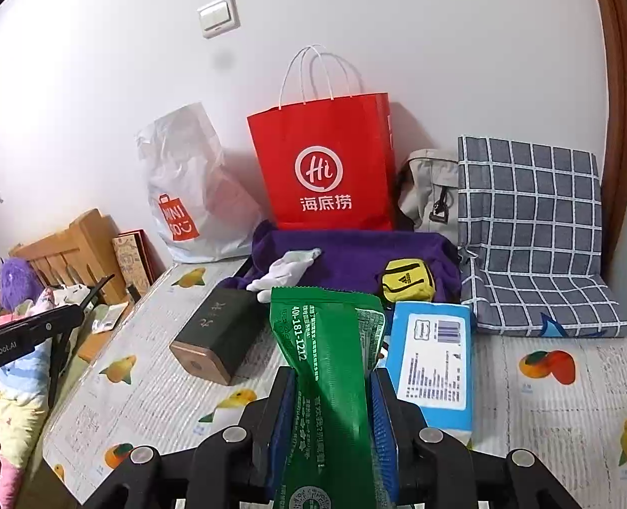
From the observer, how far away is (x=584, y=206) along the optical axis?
35.1 cm

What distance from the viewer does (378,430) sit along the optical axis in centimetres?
8.5

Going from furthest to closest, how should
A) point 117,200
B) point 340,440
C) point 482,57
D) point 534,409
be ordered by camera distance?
point 117,200, point 482,57, point 534,409, point 340,440

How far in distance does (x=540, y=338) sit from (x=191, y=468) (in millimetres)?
422

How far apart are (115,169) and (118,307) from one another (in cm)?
46.7

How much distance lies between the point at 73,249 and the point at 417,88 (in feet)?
4.125

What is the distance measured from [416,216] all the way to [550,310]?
286mm

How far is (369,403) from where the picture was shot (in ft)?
0.328

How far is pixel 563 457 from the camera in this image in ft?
0.590

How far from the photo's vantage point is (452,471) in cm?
5.2

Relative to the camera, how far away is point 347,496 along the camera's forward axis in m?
0.072

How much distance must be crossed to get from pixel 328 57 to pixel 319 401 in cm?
60.0

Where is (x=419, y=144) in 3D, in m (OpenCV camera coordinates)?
(0.202, -0.221, 0.555)

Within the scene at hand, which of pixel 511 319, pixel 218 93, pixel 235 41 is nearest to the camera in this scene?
pixel 511 319

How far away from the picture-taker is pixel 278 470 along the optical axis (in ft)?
0.214

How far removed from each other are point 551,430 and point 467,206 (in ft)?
1.046

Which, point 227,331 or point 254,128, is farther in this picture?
point 254,128

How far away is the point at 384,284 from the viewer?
1.391 feet

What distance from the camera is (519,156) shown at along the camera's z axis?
1.235 ft

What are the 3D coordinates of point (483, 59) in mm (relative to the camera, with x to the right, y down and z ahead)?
(298, -375, 423)

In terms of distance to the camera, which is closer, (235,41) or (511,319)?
(511,319)

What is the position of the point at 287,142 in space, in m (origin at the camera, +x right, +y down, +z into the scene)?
(-0.046, -0.196, 0.511)

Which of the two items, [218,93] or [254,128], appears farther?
[218,93]
